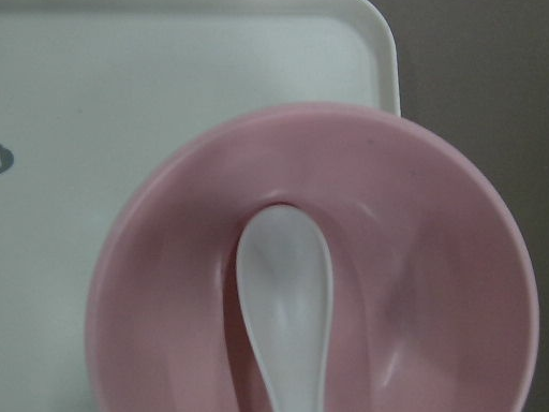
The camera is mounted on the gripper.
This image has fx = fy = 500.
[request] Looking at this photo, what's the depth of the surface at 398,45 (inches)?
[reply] around 10.5in
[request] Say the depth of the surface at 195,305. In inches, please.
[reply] around 7.4in
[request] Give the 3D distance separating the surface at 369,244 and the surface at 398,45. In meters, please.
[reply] around 0.124m
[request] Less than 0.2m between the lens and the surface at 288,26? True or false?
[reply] false
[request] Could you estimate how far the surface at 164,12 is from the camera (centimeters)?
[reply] around 24.2cm
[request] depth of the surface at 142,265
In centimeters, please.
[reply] around 15.6cm
